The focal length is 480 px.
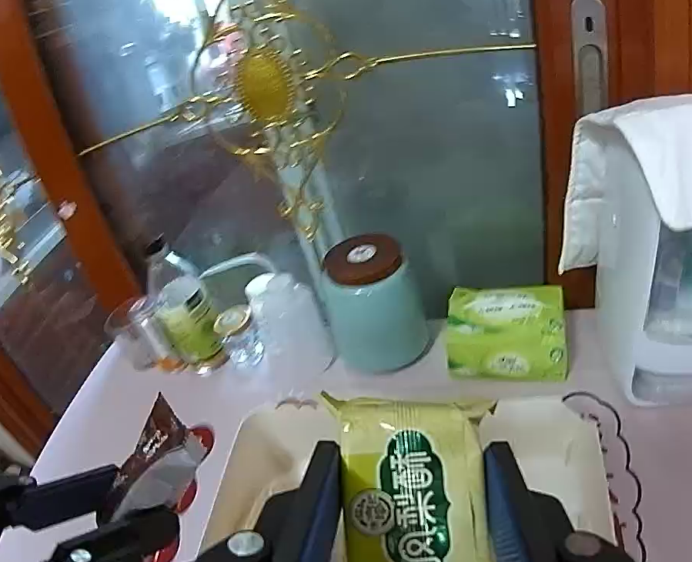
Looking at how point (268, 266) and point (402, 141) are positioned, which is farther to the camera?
point (268, 266)

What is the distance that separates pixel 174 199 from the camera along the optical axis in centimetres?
59.3

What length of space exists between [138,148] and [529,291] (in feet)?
1.668

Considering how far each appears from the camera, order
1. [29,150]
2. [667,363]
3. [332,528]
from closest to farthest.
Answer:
[332,528] → [667,363] → [29,150]

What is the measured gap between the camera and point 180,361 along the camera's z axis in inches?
24.91

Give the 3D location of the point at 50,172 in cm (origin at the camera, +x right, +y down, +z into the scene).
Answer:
(-43.0, -16.4, 57.1)

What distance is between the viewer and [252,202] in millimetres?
578

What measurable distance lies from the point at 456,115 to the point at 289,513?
46.6cm

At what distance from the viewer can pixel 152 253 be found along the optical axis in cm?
54.4

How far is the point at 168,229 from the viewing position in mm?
622

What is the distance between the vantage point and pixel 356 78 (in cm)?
46.7

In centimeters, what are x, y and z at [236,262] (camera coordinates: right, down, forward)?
(-14.5, -2.5, 61.4)

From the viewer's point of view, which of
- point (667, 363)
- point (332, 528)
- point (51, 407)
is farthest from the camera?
point (51, 407)

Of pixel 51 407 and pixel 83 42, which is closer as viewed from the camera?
pixel 83 42

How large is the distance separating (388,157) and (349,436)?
446mm

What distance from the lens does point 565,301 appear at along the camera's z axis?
1.765ft

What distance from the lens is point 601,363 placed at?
455 millimetres

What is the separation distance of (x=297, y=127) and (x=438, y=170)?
166mm

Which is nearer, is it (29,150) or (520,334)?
(520,334)

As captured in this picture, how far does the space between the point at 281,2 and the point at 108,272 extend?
18.07 inches

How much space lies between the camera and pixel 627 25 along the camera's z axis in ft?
1.152

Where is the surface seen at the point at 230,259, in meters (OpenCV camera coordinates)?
(-0.159, -0.032, 0.633)

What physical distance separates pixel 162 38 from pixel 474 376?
0.523 metres
